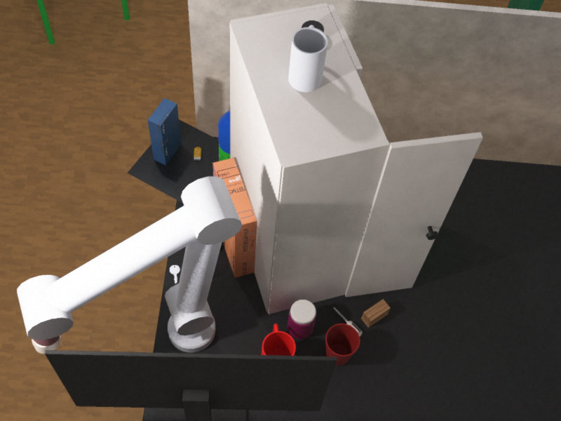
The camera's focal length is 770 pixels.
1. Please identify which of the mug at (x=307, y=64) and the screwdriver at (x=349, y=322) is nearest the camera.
the mug
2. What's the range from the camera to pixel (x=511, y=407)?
approx. 1.94 meters
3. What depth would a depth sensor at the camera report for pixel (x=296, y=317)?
approx. 1.91 meters
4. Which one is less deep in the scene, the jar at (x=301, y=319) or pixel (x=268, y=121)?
pixel (x=268, y=121)
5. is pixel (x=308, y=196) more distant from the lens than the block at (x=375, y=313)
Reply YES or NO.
NO
